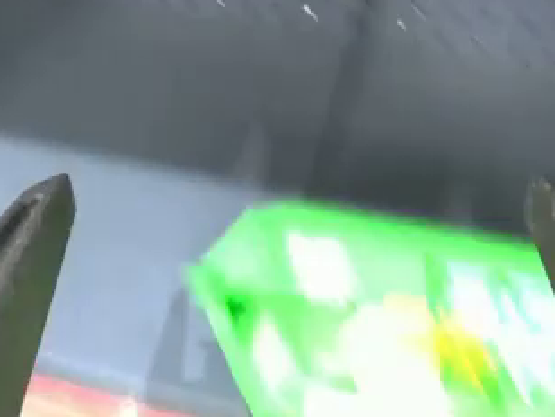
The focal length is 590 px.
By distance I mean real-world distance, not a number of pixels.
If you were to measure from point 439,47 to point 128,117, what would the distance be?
0.21 m

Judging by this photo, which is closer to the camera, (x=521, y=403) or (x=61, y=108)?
(x=521, y=403)

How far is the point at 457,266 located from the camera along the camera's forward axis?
7.89 inches

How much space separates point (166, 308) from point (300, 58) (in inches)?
7.97

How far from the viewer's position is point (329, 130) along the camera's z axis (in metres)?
0.37

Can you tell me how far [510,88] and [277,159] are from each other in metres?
0.16

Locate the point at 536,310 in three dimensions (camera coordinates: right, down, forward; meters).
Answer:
(0.082, 0.033, 0.191)

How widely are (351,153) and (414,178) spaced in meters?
0.04

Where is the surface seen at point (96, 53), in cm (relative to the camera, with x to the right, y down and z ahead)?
(-12.8, -10.9, 41.1)

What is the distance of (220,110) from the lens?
0.38 metres

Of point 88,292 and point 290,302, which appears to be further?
point 88,292

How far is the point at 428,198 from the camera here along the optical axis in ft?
1.10

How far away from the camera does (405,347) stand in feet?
0.61

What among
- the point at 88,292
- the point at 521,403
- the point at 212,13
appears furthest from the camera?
the point at 212,13

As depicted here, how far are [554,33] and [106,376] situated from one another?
1.089 feet

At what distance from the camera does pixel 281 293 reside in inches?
7.65

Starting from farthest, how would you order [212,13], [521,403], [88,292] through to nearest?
1. [212,13]
2. [88,292]
3. [521,403]

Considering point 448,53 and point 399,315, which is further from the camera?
point 448,53

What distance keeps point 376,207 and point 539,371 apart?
163 millimetres

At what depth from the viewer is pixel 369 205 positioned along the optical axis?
335mm

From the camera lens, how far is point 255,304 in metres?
0.19

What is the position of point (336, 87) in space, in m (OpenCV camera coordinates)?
(0.039, -0.079, 0.391)

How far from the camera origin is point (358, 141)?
0.36 m
